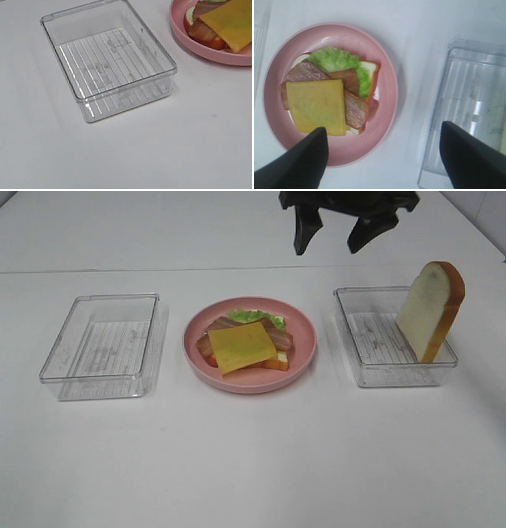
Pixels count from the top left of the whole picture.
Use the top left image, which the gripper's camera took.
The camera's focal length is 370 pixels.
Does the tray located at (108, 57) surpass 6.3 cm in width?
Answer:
yes
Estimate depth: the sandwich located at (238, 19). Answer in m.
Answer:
0.544 m
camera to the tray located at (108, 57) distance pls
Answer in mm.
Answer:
554 mm
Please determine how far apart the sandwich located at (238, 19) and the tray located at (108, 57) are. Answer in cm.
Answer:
19.7 cm
